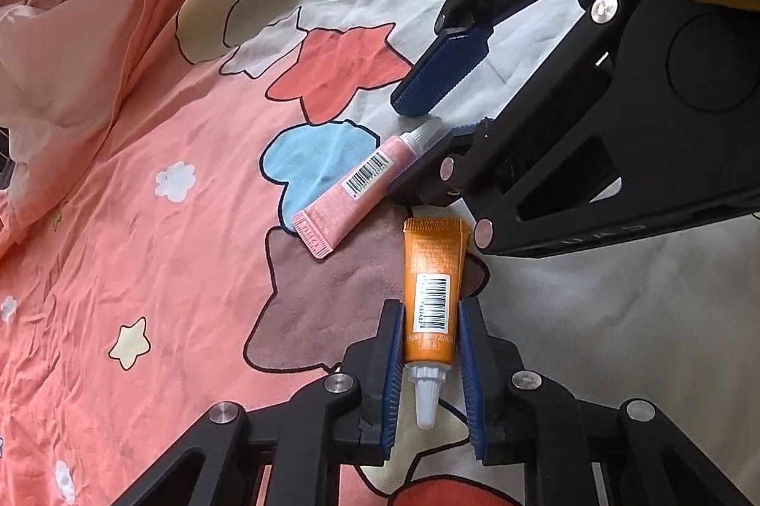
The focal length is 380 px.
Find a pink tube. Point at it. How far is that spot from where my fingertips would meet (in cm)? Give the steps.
Where the fingertips would meet: at (427, 314), depth ~ 13.1 cm
Pink tube: at (325, 222), depth ~ 14.8 cm
Ahead = object depth - fingertip depth = 14.8 - 13.1 = 1.7 cm
Right of the fingertips ~ -4.1 cm
Down from the fingertips ~ -3.2 cm
Distance = sqrt(ahead**2 + right**2 + down**2) = sqrt(1.7**2 + (-4.1)**2 + (-3.2)**2) = 5.5 cm
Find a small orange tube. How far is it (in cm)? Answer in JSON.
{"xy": [434, 241], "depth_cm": 13.1}
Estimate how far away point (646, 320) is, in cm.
11.1
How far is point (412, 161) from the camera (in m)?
0.152
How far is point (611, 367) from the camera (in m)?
0.107
